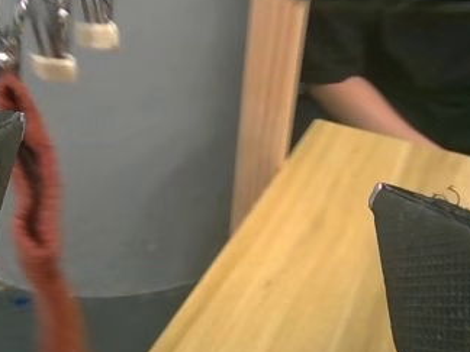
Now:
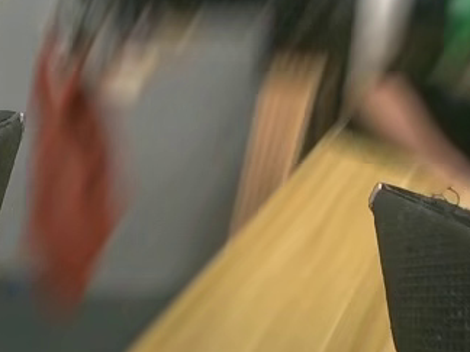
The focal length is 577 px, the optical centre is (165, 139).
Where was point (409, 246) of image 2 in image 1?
on the gripper
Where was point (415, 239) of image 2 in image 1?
on the gripper
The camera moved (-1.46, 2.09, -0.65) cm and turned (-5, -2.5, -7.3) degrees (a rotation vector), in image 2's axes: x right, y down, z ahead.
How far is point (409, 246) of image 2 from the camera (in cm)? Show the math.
In image 1: it moves with the camera, so can't triangulate
Estimated depth ≈ 9.7 cm
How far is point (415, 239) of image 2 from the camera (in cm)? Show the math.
In image 1: it moves with the camera, so can't triangulate
Estimated depth ≈ 9.5 cm
